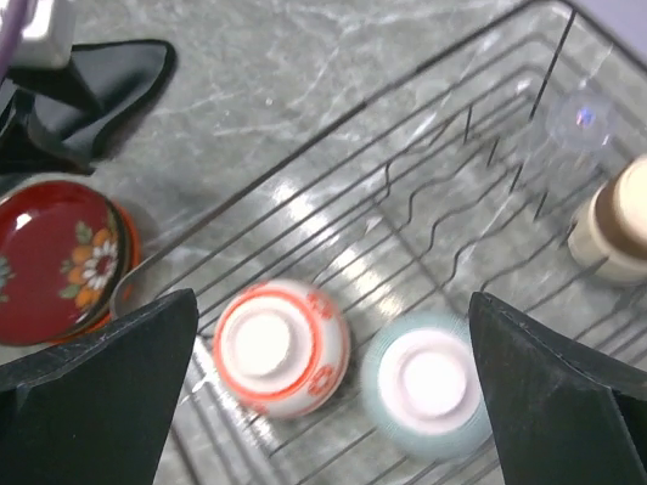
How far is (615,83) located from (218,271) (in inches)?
16.31

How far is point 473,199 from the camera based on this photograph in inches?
16.85

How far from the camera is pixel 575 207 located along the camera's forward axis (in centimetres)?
40.7

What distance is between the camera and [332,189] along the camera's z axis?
0.461 m

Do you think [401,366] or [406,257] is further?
[406,257]

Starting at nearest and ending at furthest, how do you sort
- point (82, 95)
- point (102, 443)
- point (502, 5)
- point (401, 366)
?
1. point (102, 443)
2. point (401, 366)
3. point (82, 95)
4. point (502, 5)

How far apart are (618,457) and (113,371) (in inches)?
3.64

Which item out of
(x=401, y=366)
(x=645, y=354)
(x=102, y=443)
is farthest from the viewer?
(x=645, y=354)

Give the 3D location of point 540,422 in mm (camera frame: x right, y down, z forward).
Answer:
(43, 35, 91)

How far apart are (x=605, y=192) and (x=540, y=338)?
0.902 ft

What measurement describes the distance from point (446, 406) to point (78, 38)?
591mm

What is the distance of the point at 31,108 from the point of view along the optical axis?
0.315 meters

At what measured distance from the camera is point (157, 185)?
1.654 feet

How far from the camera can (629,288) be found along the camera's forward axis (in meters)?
0.377

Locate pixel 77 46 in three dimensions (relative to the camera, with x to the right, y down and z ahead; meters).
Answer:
(-0.293, -0.233, 0.580)

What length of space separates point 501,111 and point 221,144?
0.923 feet

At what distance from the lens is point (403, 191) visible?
44.5cm

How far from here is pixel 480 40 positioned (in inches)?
18.74

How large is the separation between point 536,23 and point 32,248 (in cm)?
54.3

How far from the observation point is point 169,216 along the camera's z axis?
1.608 ft

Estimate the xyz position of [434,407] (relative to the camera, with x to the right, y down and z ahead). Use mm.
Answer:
(75, 111, 318)

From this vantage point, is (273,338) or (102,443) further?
(273,338)

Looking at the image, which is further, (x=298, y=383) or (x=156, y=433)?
(x=298, y=383)
